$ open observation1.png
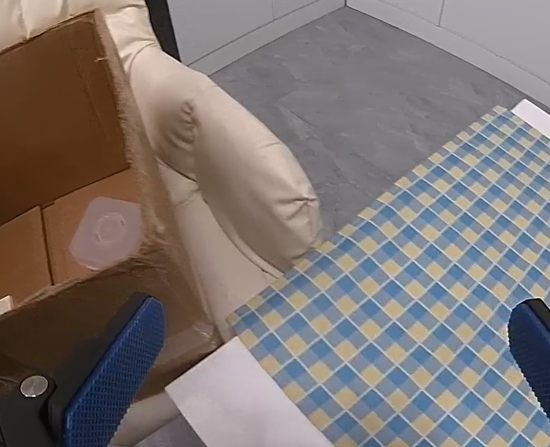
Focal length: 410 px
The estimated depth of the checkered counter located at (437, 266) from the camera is three hundred fifty-five millimetres.
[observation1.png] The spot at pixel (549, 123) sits four hundred forty millimetres from the camera.
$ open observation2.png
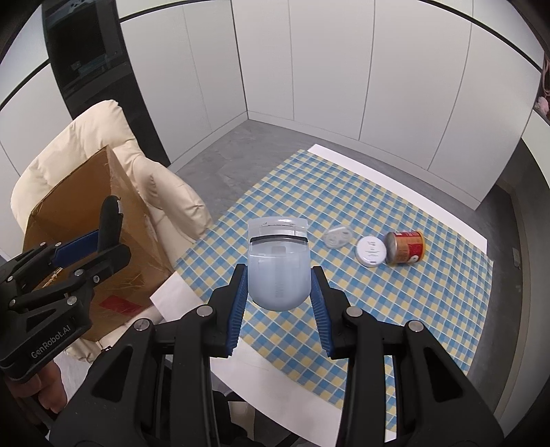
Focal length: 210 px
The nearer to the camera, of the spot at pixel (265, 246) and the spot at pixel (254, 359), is the spot at pixel (265, 246).
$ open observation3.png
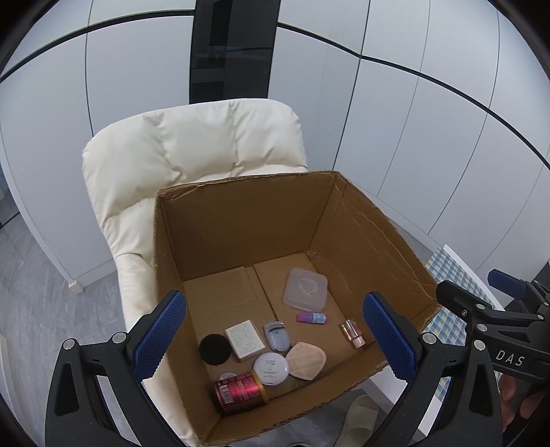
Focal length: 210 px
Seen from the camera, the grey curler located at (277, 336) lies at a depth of three hundred twenty-nine millimetres.
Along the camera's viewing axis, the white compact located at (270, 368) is two hundred seventy-eight millimetres out.
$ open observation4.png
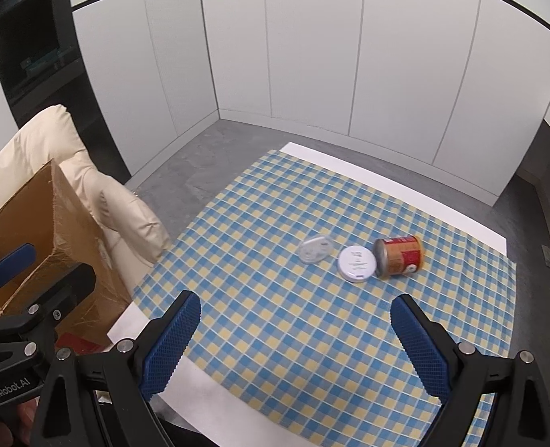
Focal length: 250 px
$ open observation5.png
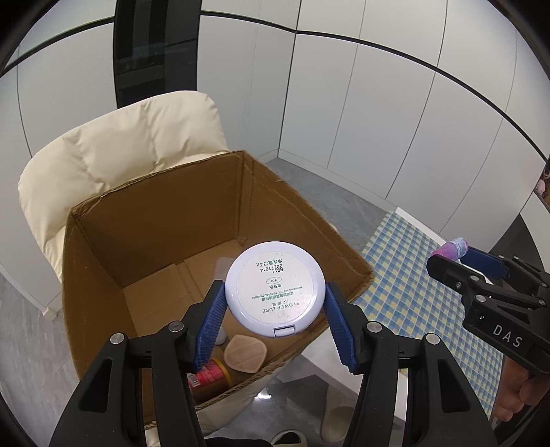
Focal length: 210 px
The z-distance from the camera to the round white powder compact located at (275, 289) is one hundred twelve millimetres.
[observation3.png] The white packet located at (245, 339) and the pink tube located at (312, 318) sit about one hundred thirty-eight millimetres from each other.
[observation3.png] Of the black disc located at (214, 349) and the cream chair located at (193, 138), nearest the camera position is the black disc.
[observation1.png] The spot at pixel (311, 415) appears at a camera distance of two hundred ninety-seven millimetres.
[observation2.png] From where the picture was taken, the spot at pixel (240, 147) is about one thousand three hundred sixty-one millimetres away.
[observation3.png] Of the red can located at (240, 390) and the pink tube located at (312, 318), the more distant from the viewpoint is the pink tube.
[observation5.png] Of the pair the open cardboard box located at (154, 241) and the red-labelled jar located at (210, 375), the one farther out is the open cardboard box.
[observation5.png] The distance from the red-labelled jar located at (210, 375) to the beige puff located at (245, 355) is seventy-six millimetres.
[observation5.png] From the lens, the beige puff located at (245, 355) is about two hundred ninety-two millimetres away.
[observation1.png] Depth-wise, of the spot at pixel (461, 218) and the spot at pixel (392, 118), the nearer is the spot at pixel (461, 218).
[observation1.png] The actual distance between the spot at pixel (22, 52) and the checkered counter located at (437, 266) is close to four hundred forty-five millimetres.
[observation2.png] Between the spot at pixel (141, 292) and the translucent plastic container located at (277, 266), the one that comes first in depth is the translucent plastic container located at (277, 266).
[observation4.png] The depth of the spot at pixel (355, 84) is nine hundred eighty-three millimetres.
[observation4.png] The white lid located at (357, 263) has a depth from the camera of three hundred forty millimetres.
